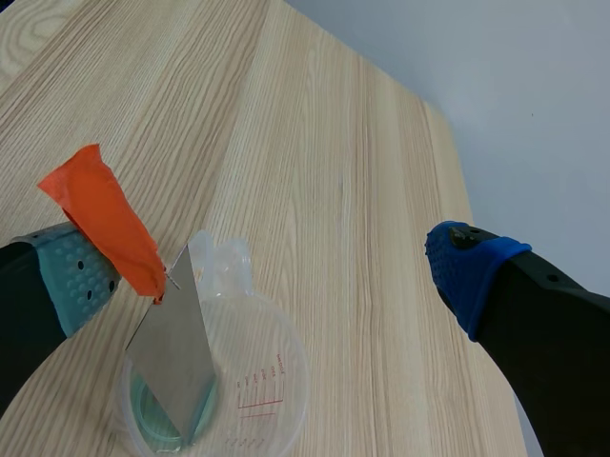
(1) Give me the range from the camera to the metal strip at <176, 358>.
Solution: Somewhere near 16.1 cm.
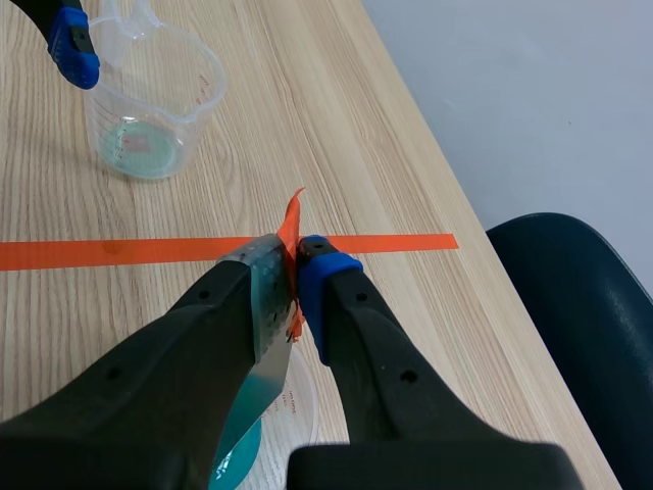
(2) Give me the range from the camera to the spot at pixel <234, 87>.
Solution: Somewhere near 42.0 cm.
